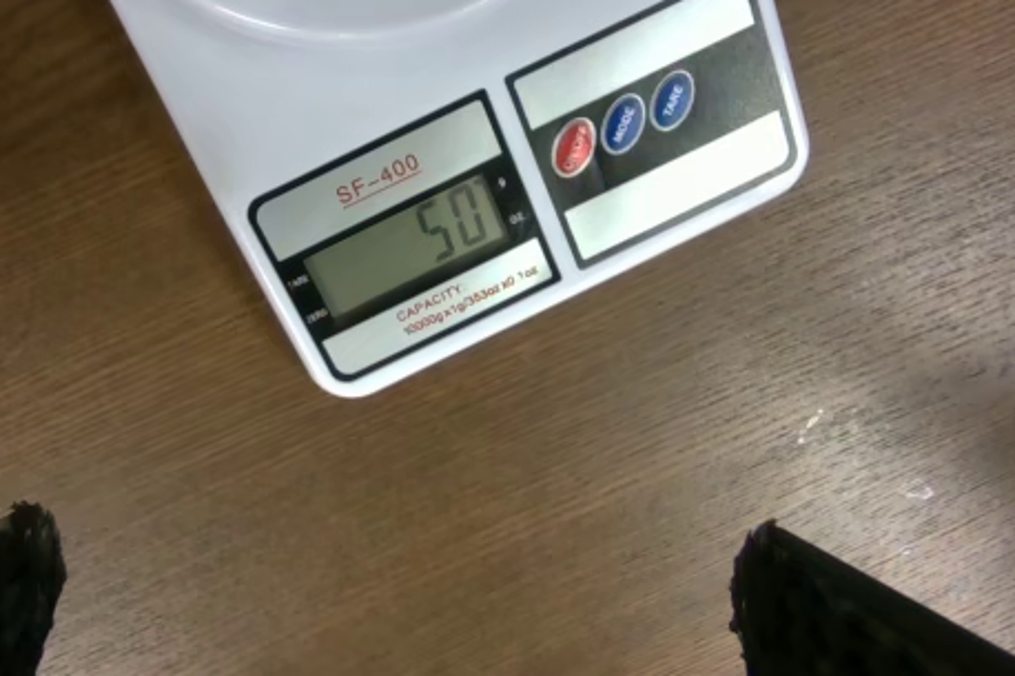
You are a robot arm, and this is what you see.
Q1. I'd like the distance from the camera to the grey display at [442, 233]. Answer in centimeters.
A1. I'd say 19 centimeters.

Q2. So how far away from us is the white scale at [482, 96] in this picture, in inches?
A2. Roughly 7 inches from the viewpoint.

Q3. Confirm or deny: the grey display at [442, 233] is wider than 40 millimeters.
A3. no

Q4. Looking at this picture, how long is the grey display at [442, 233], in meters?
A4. Roughly 0.05 meters at its longest.

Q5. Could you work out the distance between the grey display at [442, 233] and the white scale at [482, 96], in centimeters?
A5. About 4 centimeters apart.

